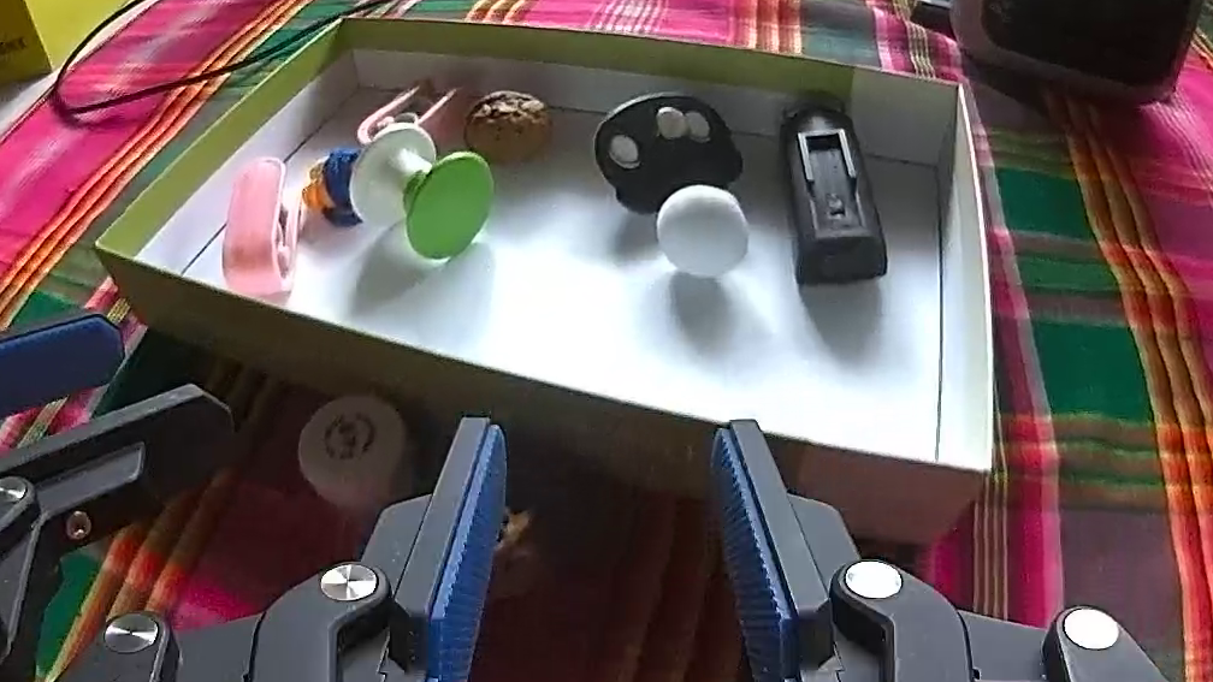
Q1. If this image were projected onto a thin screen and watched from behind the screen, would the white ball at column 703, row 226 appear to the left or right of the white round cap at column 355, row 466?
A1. Left

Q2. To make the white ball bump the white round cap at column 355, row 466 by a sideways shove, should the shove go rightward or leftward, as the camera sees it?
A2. Leftward

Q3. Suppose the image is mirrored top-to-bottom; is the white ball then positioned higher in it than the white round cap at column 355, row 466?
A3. No

